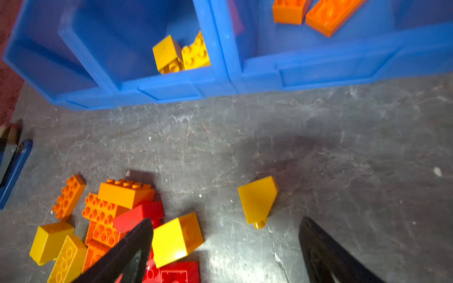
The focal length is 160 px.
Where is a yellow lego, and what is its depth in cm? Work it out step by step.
Pixel: (258, 193)
Edges: (243, 208), (274, 199)
Size in pixels = √((274 − 243)² + (208 − 199)²) = 32 px
Actual size ≈ 2.7 cm
Distance from the camera = focal length × actual size ÷ size in pixels = 160 × 2.7 ÷ 32 = 13.5 cm
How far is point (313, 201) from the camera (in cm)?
14.4
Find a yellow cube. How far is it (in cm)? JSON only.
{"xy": [66, 270], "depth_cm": 21.1}
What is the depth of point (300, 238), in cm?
9.3
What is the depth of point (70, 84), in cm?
27.1
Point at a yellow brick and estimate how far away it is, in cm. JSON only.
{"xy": [167, 49], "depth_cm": 20.9}
